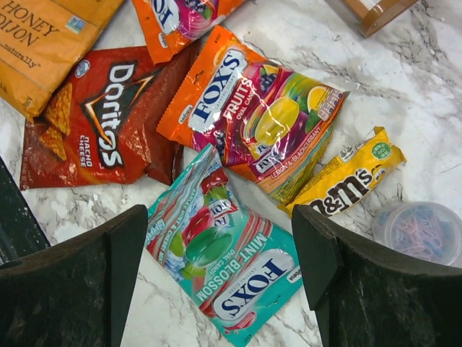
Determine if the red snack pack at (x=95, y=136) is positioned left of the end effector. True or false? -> true
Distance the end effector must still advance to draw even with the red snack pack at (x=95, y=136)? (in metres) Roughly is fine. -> 0.15 metres
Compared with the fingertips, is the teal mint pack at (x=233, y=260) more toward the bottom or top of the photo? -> bottom
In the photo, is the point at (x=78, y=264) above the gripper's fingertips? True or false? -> false
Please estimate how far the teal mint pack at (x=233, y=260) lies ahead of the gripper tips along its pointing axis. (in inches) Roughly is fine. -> 1 inch
